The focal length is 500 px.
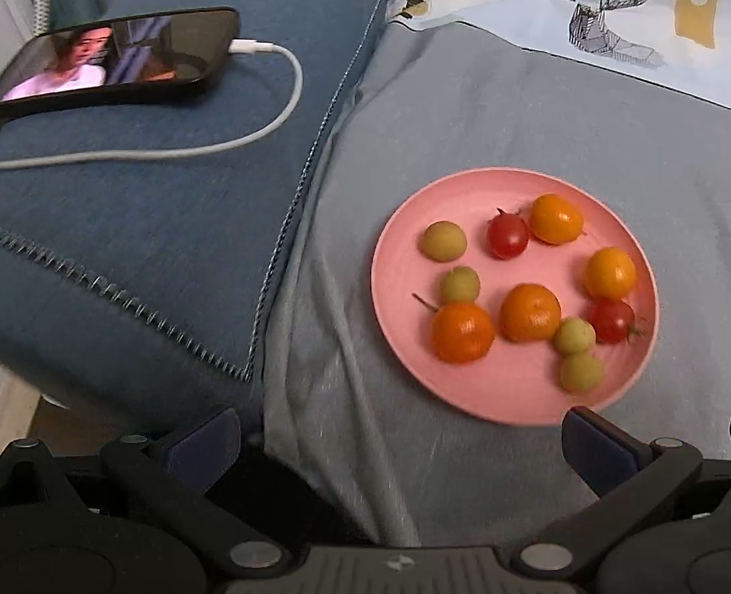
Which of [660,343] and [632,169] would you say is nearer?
[660,343]

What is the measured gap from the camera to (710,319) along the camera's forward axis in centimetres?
31.2

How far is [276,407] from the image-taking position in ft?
0.924

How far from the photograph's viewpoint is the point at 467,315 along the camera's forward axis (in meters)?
0.292

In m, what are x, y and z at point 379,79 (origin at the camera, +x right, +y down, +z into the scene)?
(0.011, -0.209, 0.446)

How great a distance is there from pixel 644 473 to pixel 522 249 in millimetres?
270

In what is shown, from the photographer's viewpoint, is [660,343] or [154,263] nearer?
[154,263]

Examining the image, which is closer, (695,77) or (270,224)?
(270,224)

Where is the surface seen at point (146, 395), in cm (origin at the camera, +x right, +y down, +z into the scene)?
(-9.7, 4.3, 20.2)

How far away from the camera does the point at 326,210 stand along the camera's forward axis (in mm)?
343

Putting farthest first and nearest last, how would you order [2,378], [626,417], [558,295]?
[2,378], [558,295], [626,417]

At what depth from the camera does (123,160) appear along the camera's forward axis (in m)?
0.214

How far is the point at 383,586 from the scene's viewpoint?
0.055 metres

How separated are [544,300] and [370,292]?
110 mm

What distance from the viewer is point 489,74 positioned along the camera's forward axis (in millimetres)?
450

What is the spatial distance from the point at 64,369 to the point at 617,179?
42.4cm

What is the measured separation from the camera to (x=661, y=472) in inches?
3.04

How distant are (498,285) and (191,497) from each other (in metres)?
0.287

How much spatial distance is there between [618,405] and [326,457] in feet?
0.621

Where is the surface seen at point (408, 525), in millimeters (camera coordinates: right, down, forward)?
(23, 130, 262)

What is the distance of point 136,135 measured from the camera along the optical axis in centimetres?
22.1

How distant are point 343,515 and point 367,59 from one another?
422mm

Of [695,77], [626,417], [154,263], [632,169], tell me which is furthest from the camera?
[695,77]
